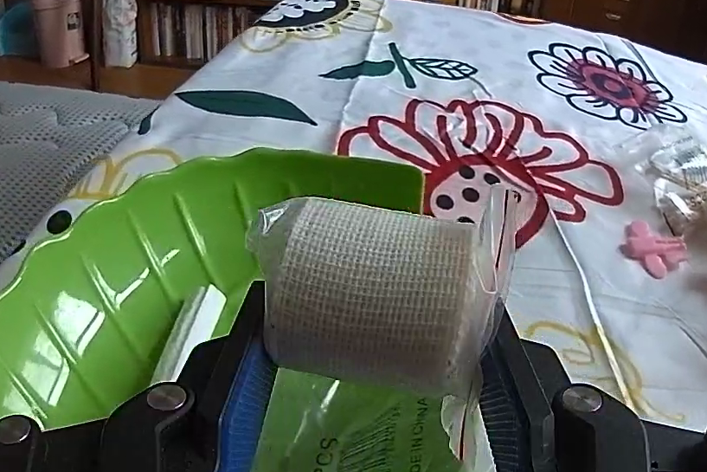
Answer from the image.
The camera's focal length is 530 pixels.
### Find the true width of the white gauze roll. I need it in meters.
0.044

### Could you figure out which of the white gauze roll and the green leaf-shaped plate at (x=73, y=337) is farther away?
green leaf-shaped plate

